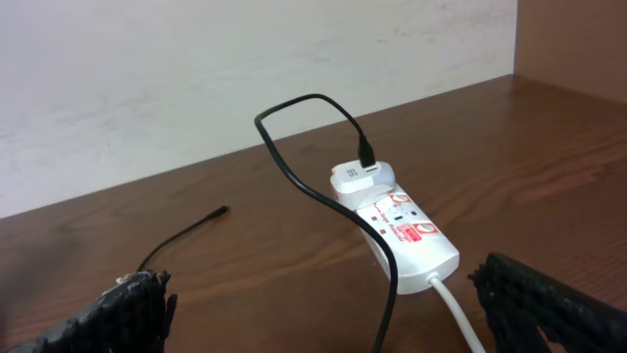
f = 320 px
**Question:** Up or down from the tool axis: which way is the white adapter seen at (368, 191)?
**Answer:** It's down.

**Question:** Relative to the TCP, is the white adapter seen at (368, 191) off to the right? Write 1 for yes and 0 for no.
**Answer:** 1

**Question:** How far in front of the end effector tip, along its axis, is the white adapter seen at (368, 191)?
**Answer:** 0.234 m ahead.

